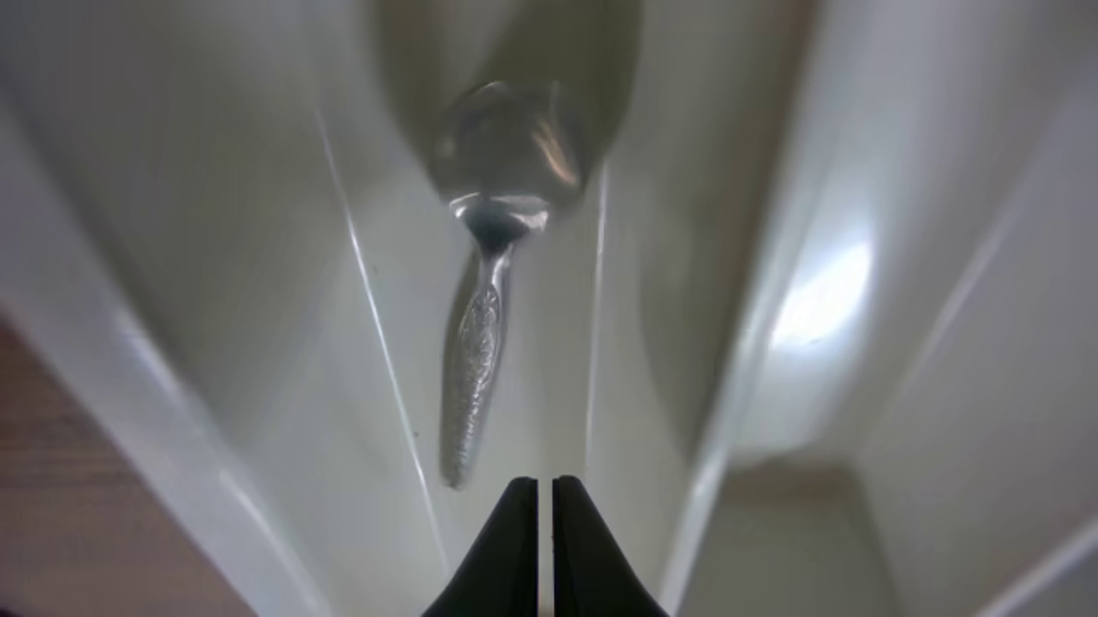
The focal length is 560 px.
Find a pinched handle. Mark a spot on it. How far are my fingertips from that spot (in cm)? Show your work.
Where the fingertips would meet: at (545, 507), depth ≈ 9.5 cm
Pinched handle: at (477, 343), depth ≈ 13.5 cm
Ahead = object depth - fingertip depth = 13.5 - 9.5 = 4.0 cm
Right of the fingertips ≈ -1.7 cm
Down from the fingertips ≈ -2.6 cm
Straight-line distance = √(ahead² + right² + down²) = √(4.0² + (-1.7)² + (-2.6)²) = 5.1 cm
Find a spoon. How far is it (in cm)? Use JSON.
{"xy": [508, 156], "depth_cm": 10.4}
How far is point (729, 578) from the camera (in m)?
0.173
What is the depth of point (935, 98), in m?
0.094
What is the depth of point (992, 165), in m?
0.104
